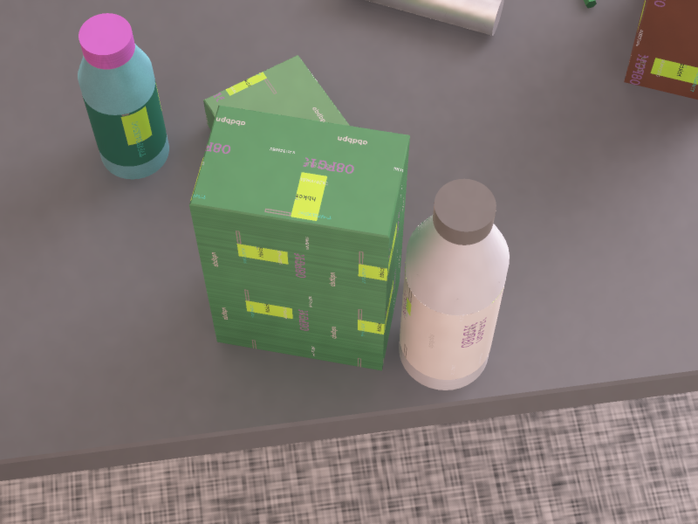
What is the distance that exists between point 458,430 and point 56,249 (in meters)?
0.753

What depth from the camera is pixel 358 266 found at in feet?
2.172

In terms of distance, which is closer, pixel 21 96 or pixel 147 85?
pixel 147 85

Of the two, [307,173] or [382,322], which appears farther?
[382,322]

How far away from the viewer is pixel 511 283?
0.796m

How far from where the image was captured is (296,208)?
639 millimetres

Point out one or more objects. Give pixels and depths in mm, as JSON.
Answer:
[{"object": "box", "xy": [301, 234], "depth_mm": 644}]

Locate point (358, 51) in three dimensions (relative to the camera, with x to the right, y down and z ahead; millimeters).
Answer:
(6, -141, 881)

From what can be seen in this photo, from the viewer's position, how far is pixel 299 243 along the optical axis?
2.140 feet

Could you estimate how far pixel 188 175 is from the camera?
83.4cm

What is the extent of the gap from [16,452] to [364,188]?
0.863 feet

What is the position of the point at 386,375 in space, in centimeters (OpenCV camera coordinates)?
(2.2, 6.7, 76.6)

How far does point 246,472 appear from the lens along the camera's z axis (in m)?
1.444

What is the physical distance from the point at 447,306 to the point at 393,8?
0.995 ft

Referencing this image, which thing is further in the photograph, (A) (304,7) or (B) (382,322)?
(A) (304,7)

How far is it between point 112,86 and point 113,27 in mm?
34

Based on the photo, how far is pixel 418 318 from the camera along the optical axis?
0.698 m

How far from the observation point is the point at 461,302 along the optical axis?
2.180 ft
